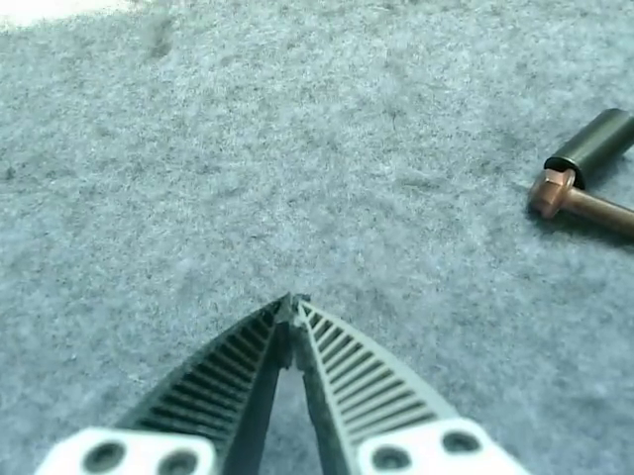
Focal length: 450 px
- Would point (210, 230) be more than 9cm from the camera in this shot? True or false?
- true
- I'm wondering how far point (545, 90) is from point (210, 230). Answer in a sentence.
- A straight line from point (210, 230) to point (545, 90) would be 15.9cm long.
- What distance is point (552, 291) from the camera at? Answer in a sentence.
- The estimated depth of point (552, 291) from the camera is 16.6cm.
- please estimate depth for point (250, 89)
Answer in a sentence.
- Looking through the camera, point (250, 89) is about 21.5cm away.
